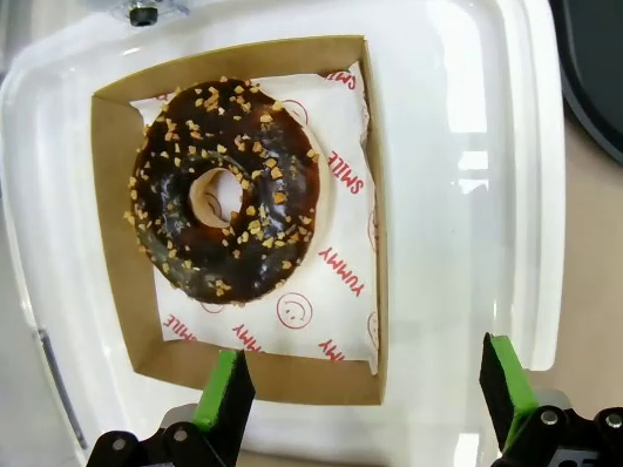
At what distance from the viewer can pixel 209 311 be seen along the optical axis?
21.4 centimetres

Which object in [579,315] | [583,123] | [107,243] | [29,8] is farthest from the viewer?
[29,8]

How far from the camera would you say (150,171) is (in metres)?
0.170

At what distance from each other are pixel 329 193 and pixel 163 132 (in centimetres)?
7.6

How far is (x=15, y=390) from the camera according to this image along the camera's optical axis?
0.737 ft

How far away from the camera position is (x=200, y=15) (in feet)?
0.551

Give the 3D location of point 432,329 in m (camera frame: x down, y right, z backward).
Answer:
(0.042, 0.053, -0.178)

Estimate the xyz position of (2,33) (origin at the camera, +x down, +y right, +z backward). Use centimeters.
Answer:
(-14.3, -22.8, -22.6)

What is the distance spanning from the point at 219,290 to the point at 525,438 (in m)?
0.125

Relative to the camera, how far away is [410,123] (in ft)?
0.526

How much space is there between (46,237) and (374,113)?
22.3 centimetres

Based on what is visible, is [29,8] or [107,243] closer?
[107,243]

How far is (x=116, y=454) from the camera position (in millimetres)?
84

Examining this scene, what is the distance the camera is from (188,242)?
0.556 feet

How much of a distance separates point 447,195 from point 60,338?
0.260 metres

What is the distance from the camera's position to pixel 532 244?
0.146m

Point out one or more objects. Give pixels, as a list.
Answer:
- donut (224, 205)

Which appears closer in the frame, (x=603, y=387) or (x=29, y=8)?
(x=603, y=387)
